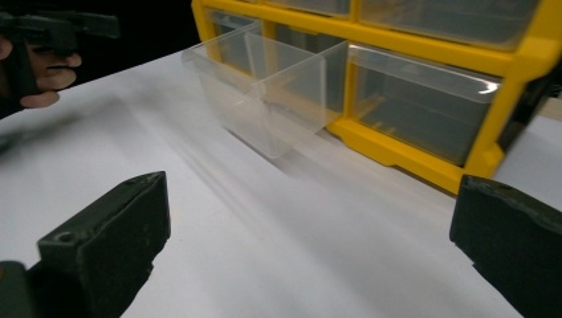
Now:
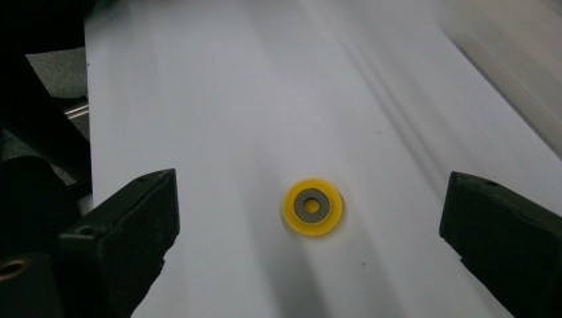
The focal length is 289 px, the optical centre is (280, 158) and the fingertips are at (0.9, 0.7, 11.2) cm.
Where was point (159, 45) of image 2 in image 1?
[44, 166]
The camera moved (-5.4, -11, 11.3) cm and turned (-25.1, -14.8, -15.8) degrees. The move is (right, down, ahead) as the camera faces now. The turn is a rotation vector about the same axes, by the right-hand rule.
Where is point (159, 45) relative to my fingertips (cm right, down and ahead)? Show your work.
In image 1: (44, 166)
Lens distortion: small
With the camera's turn undone = (44, 166) rotated by (25.1, 14.8, 15.8) degrees = (151, -13)
Parallax in y = -13 - 45 = -58 px
Pixels from centre = -13 - 158 = -171 px
Depth = (focal length * move down - pixels from centre * move ahead) / parallax = (289 * (-11) - (-171) * 11.3) / (-58) = (-3179 - (-1932.3)) / (-58) = -1246.7 / (-58) = 21.5 cm
Right of the camera = (x - centre x) * depth / focal length = (159 - 280) * 21.5 / 289 = -9.0 cm
Down from the camera = (y - centre y) * depth / focal length = (45 - 158) * 21.5 / 289 = -8.4 cm
From the fingertips = (right, down, depth) - fingertips = (-9.0, -8.4, 21.5) - (0.9, 0.7, 11.2) = (-9.9, -9.1, 10.3) cm
Between the fingers? no
